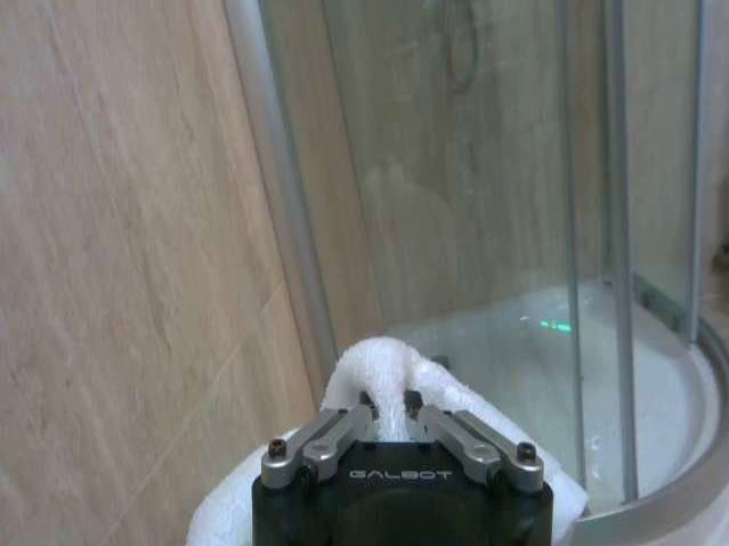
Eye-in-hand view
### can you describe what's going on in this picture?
a robot gripper is holding a white towel in a bathroom. behind it is a curved glass shower enclosure with a white tray, and the walls are covered in beige tiles.

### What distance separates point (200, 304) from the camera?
about 31.3 centimetres

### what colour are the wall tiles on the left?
beige, light brown

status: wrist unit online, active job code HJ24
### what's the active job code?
the active job code is HJ24.

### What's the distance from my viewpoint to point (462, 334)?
about 52.8 centimetres

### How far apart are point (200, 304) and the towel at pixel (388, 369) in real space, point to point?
about 20.4 centimetres

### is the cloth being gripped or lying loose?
gripped, bunched up in the jaws

